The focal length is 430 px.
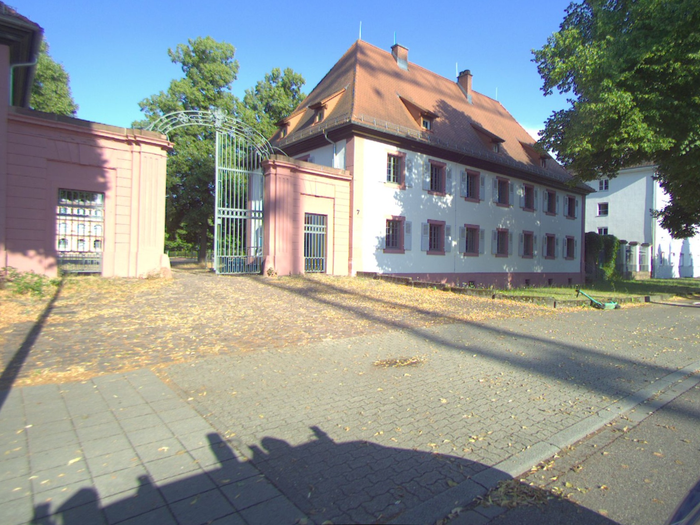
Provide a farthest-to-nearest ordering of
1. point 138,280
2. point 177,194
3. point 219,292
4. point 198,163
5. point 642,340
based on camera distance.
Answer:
point 177,194 → point 198,163 → point 138,280 → point 219,292 → point 642,340

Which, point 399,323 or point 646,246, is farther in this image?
point 646,246

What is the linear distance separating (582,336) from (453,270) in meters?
15.2

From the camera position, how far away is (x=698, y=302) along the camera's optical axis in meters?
16.0

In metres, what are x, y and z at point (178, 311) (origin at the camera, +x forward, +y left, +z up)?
(8.79, 3.40, -0.93)

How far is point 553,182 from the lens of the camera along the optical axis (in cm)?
2948

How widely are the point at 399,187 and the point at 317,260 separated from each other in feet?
16.9

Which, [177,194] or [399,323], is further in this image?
[177,194]

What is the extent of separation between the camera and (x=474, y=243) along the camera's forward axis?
2457 cm

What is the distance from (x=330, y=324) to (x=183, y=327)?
249 cm

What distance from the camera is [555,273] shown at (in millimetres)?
30062

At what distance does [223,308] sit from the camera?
934 centimetres

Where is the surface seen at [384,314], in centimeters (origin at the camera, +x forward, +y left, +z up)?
(946, -76, -109)

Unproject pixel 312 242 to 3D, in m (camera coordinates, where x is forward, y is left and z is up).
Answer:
(21.38, 1.83, 0.96)

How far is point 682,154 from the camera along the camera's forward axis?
1583cm

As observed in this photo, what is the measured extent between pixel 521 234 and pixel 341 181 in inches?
556

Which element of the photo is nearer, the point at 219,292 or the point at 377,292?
the point at 219,292

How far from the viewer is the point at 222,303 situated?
10047 mm

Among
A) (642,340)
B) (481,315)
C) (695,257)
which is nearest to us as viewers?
(642,340)

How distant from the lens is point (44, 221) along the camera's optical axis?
12.5 m

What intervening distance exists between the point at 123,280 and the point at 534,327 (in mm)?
11065

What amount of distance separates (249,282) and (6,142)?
7.25 meters

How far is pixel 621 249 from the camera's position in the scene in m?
38.3
